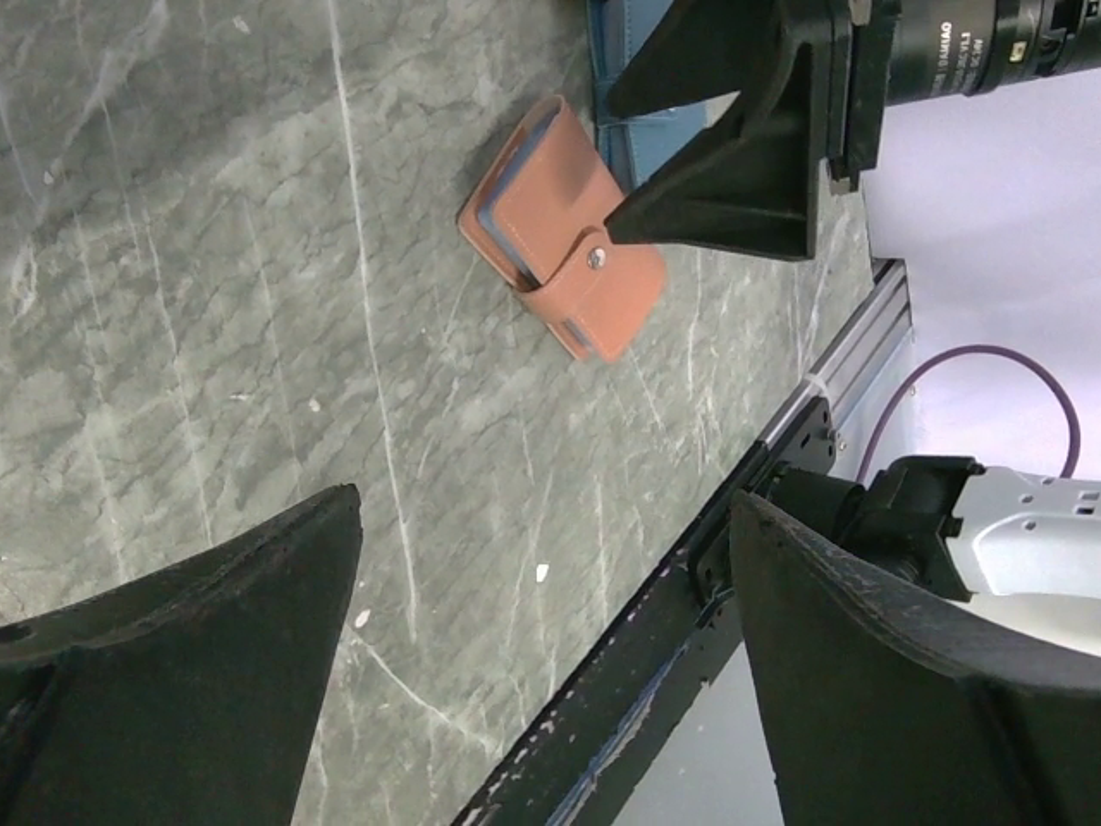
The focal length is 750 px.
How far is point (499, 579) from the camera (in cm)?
37.0
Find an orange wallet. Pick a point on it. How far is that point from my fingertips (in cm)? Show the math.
Where the fingertips would meet: pixel (542, 505), depth ≈ 14.9 cm
Orange wallet: pixel (587, 283), depth ≈ 33.7 cm
Ahead = object depth − fingertip depth = 33.7 − 14.9 = 18.8 cm
Right of the fingertips ≈ 1.3 cm
Down from the fingertips ≈ -7.8 cm
Total distance = √(ahead² + right² + down²) = √(18.8² + 1.3² + (-7.8)²) = 20.4 cm
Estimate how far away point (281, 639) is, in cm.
11.0
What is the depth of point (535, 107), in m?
0.333
